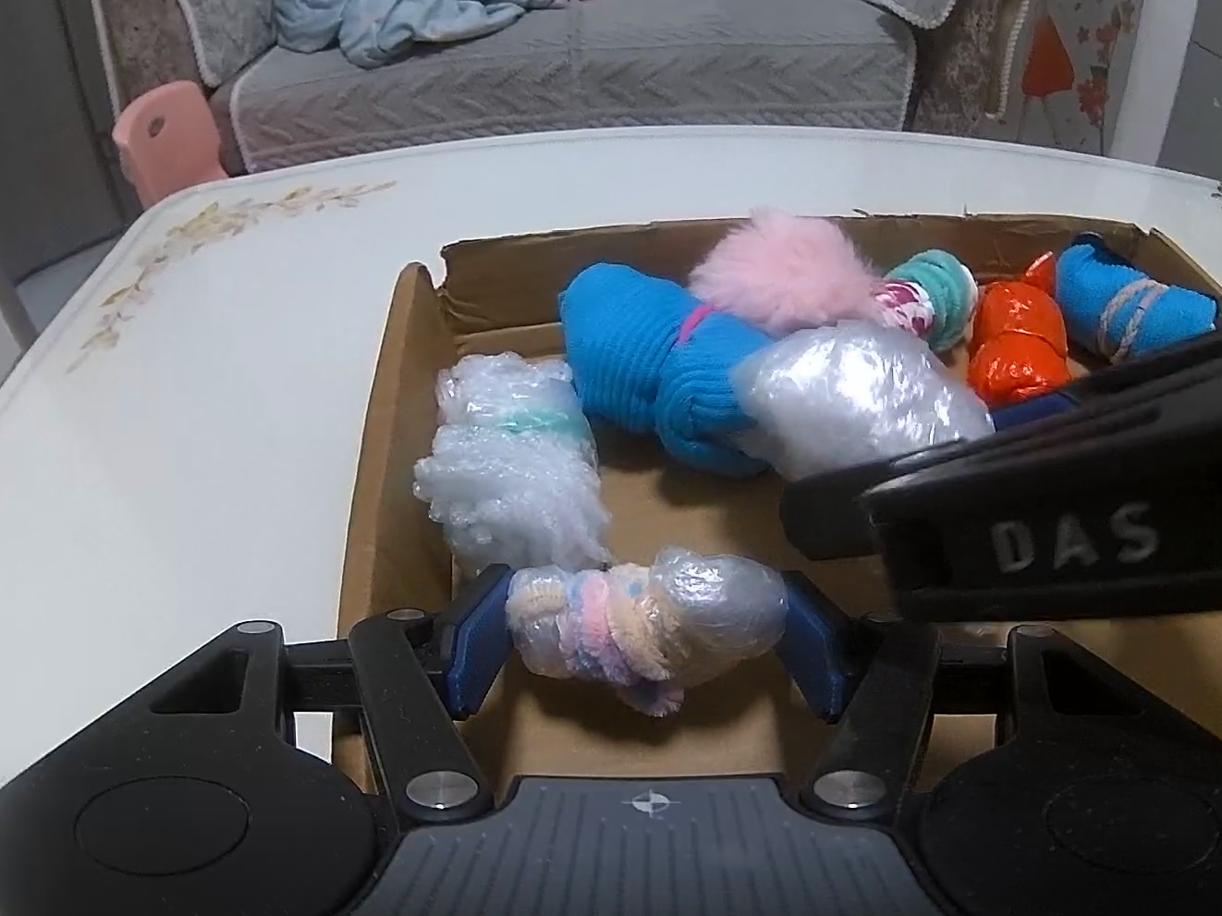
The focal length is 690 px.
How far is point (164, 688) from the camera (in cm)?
6.8
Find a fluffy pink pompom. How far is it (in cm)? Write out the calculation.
Pixel: (788, 274)
Edge pixels: (704, 260), (875, 291)
Span in the image = sqrt((875 - 704)^2 + (291 - 260)^2) = 174 px
Real span: about 5.9 cm
Depth = focal length * real span / span in the image = 690 * 5.9 / 174 = 23.4 cm
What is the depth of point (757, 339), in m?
0.201
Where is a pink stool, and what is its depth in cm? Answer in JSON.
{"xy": [166, 136], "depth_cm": 76.2}
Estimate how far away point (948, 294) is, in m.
0.238
